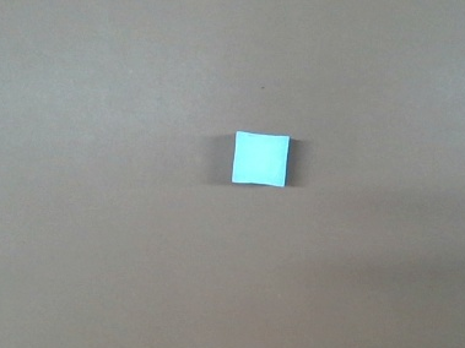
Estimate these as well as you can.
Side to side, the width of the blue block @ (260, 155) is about 6 centimeters.
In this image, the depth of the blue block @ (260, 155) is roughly 54 centimeters.
